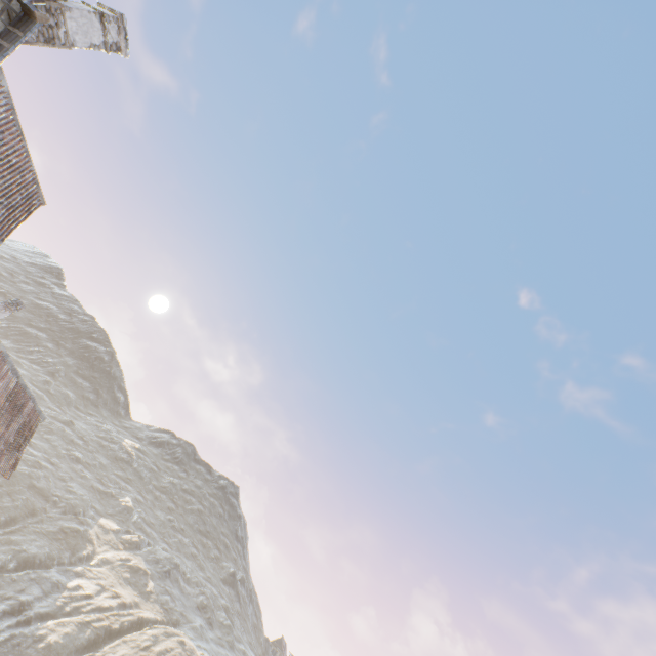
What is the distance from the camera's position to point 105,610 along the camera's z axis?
37.9m

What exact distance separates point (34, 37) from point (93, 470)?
76.3 metres

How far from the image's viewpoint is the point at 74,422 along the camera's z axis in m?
77.1

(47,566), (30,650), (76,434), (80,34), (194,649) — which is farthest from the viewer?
(76,434)

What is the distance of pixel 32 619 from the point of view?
3041 centimetres

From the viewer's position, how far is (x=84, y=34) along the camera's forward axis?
12.8 m

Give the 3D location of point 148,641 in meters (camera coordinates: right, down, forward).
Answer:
(-20.55, 35.77, 37.47)

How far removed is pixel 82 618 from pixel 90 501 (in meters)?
26.2

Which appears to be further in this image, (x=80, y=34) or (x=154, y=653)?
(x=154, y=653)

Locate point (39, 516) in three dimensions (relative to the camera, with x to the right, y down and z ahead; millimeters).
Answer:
(-37662, 24550, 42812)

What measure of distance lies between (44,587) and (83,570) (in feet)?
24.3

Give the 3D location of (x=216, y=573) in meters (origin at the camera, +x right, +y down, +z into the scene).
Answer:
(-27.04, 59.69, 79.75)

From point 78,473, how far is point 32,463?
517 inches

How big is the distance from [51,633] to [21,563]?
8787mm

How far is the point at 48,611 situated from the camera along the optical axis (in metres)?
32.2

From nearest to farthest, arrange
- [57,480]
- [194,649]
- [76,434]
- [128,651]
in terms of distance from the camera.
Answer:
[128,651], [194,649], [57,480], [76,434]

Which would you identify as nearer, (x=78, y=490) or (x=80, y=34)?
(x=80, y=34)

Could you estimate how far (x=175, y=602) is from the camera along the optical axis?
170ft

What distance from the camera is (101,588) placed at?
1593 inches

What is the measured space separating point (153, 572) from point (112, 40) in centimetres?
6780

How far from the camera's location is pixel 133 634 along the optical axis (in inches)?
1460

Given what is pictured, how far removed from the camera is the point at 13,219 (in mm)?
13141
